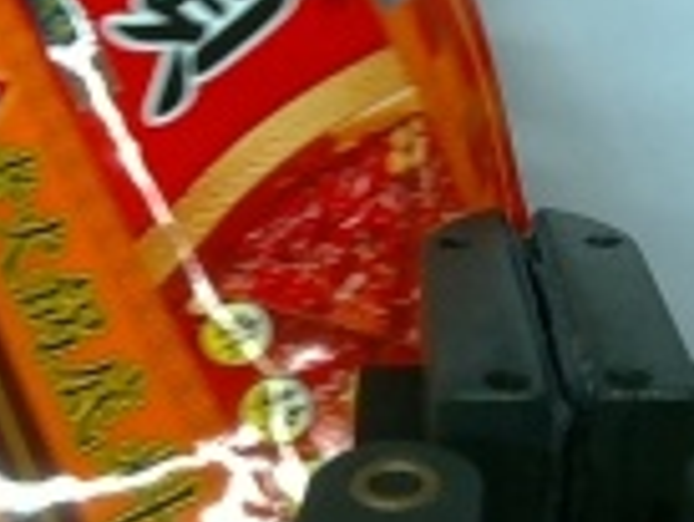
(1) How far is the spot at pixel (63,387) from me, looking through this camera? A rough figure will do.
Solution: 14 cm
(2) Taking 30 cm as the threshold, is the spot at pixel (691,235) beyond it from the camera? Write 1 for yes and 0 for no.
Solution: 0
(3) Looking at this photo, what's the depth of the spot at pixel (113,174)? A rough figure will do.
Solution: 15 cm
